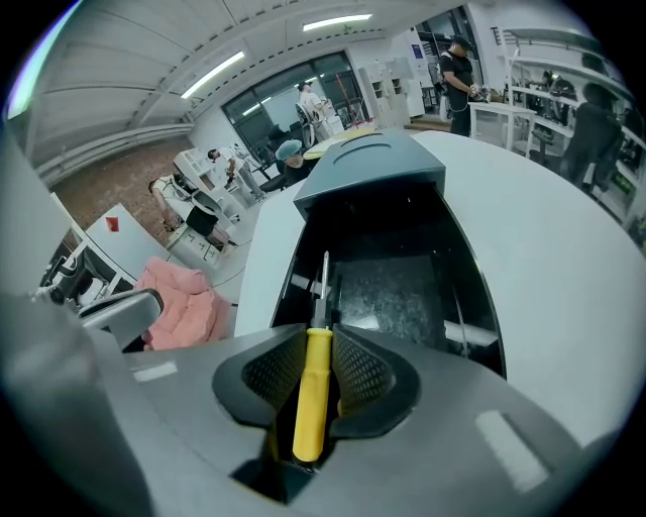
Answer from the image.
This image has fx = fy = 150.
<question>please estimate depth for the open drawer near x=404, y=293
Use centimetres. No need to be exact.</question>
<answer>12 cm.</answer>
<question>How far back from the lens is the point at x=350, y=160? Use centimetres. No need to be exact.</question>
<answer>18 cm.</answer>
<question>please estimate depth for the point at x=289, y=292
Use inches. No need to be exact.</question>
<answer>5 in.</answer>
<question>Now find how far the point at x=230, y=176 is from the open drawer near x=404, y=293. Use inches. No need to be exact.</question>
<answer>138 in.</answer>
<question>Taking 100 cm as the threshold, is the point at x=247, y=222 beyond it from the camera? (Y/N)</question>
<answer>Y.</answer>
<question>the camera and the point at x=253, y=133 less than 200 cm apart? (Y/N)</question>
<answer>N.</answer>
